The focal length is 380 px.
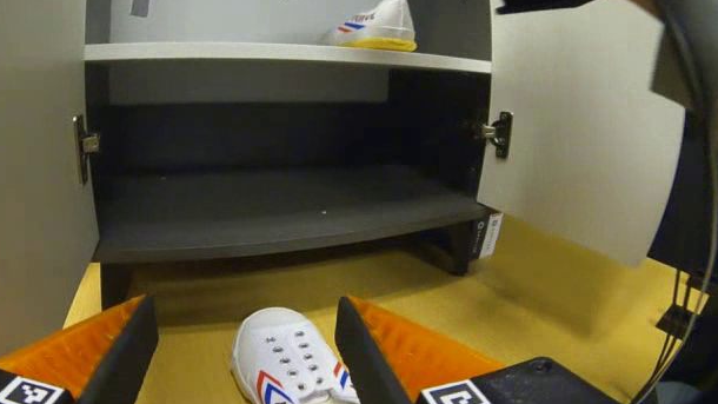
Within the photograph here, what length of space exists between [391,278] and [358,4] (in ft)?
1.58

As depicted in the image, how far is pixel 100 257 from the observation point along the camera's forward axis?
263mm

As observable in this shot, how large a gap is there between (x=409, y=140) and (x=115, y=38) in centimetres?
50.2

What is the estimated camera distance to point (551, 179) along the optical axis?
1.277 ft

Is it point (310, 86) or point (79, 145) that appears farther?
point (310, 86)

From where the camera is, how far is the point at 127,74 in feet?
1.41

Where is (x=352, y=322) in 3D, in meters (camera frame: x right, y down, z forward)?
(0.000, 0.053, 0.141)

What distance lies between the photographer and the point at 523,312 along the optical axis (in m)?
0.44

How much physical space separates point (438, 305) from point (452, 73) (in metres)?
0.35

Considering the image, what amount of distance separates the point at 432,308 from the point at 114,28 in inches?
24.09

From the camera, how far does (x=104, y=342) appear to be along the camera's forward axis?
96 millimetres

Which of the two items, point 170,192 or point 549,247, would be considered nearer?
point 170,192

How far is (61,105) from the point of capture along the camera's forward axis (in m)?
0.18

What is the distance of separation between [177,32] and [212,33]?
0.176 ft

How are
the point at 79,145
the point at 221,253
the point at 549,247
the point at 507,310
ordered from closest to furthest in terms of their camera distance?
1. the point at 79,145
2. the point at 221,253
3. the point at 507,310
4. the point at 549,247

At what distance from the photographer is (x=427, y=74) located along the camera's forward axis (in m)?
0.54

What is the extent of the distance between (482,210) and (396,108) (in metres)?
0.28

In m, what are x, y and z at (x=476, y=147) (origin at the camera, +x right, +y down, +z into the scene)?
(0.162, -0.076, 0.493)

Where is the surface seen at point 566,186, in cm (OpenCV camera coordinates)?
(23.3, -0.7, 37.1)

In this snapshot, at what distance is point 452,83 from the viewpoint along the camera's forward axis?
50.5cm

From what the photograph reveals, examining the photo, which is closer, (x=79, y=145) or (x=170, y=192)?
(x=79, y=145)

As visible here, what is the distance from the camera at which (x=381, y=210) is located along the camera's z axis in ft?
1.39

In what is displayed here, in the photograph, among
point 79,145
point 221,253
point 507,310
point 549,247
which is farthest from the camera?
point 549,247
